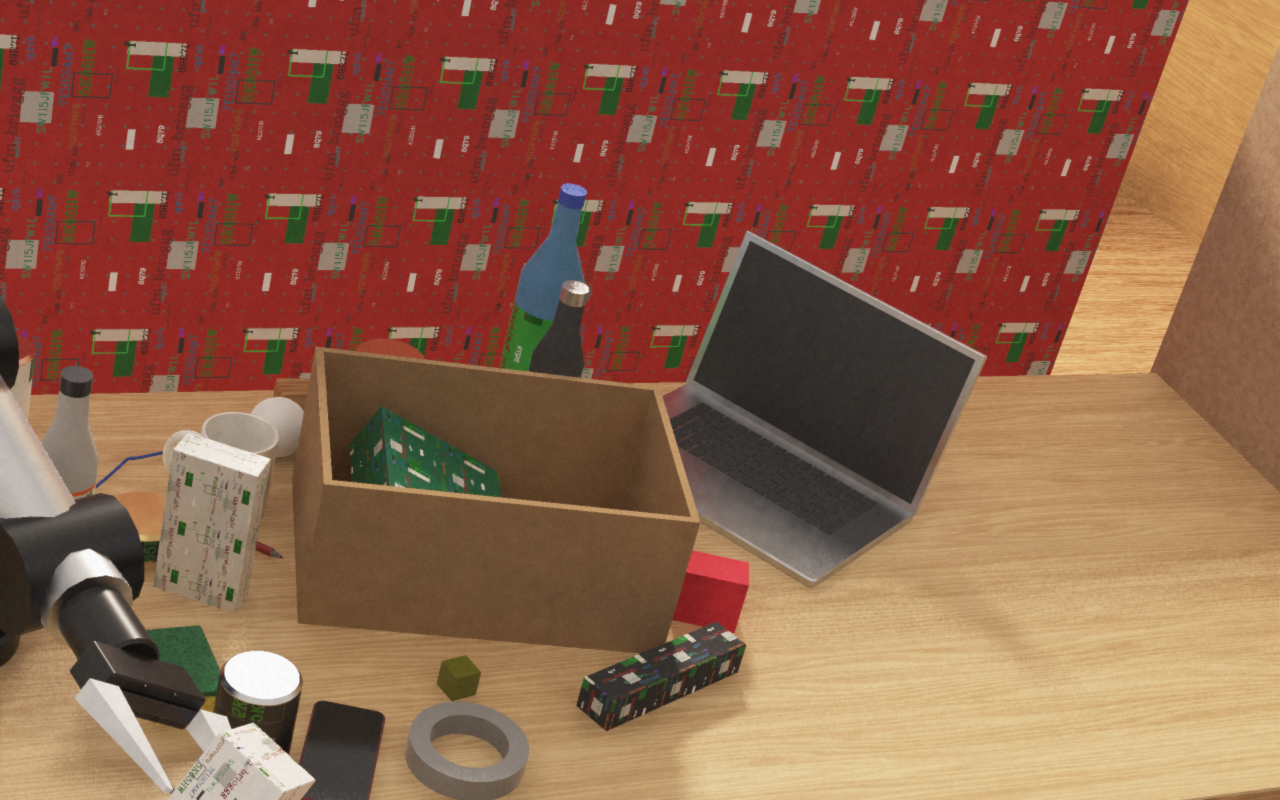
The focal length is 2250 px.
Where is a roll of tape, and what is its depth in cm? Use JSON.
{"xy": [462, 776], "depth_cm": 207.8}
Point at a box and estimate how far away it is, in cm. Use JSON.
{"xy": [660, 675], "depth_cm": 225.4}
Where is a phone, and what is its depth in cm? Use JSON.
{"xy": [341, 751], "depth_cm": 209.3}
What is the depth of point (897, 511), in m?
2.68
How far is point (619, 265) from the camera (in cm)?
300.7
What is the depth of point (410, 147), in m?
2.78
